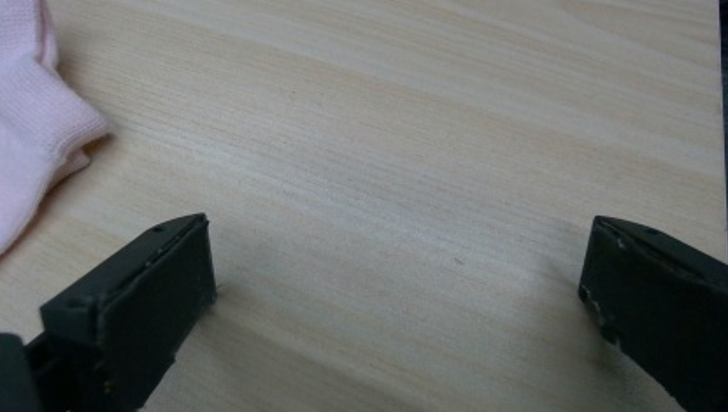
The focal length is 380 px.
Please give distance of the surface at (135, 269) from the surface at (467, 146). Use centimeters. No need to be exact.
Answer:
9 centimeters
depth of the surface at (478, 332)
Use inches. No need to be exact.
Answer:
4 inches
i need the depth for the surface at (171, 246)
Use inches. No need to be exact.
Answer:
3 inches
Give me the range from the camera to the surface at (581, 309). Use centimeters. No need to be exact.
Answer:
10 centimeters
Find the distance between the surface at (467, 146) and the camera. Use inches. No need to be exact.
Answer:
5 inches
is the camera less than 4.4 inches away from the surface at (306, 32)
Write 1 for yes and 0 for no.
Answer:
0
